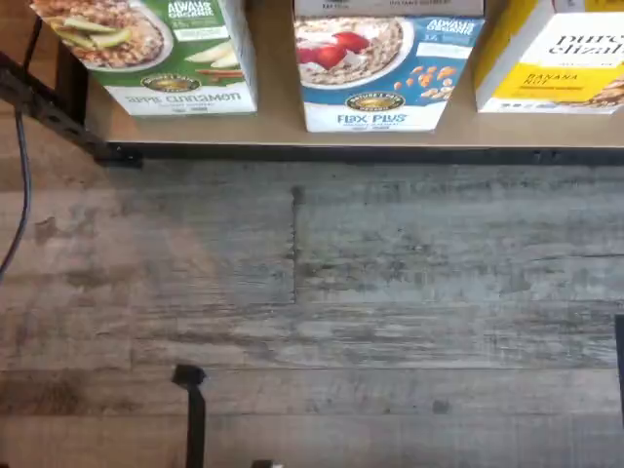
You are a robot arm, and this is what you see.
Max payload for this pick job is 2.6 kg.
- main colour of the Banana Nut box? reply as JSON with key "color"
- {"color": "yellow"}
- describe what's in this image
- A view down onto a grey wood-plank floor, with a row of cereal or oatmeal boxes on a dark-framed shelf along the top and dark gripper parts near the bottom and right edges.
- Depth to the light tan bottom shelf at 278,122, please. Round it.
- 58 centimetres.
- Am I right that point 244,394 is closer to the camera than point 130,61, or not? Yes or no?
- No.
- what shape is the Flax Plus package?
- rectangular box
- In this picture, how far from the camera is point 334,432? Round it.
- 62 centimetres.
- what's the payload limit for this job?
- 2.6 kg
